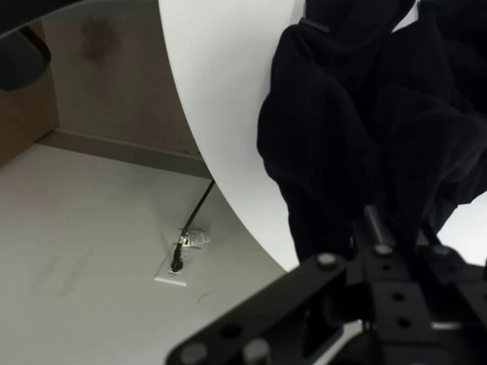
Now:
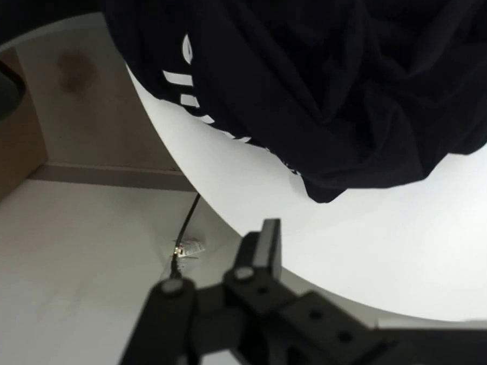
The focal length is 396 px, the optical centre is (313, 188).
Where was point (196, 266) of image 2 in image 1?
[198, 257]
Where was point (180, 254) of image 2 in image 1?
[185, 244]
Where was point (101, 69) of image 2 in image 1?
[124, 41]
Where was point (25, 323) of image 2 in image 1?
[19, 295]
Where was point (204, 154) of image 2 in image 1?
[236, 156]
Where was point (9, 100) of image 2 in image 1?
[32, 67]
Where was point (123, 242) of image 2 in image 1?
[128, 222]
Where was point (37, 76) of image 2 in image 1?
[58, 39]
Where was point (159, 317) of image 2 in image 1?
on the gripper
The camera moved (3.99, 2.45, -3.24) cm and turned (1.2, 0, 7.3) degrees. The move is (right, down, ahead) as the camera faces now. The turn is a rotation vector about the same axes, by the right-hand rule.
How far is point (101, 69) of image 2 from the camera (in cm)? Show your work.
Same point in image 1: (124, 41)
Lens distortion: small
With the camera's turn undone = (124, 41) rotated by (-1.2, 0, -7.3) degrees = (109, 75)
Shift in x = 109 − 101 = 8 px, too small to triangulate
Estimated depth ≈ 113.9 cm
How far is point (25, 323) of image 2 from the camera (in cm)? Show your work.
Same point in image 1: (19, 295)
Lens distortion: small
With the camera's turn undone = (19, 295) rotated by (-1.2, 0, -7.3) degrees = (34, 341)
Shift in y = 341 − 323 = 18 px
Pixels from centre = 341 − 188 = 153 px
Depth = (focal length × move down − pixels from centre × move ahead) / shift = (396 × 2.45 − 153 × (-3.24)) / 18 = (970.2 − (-495.72)) / 18 = 1465.92 / 18 = 81.4 cm
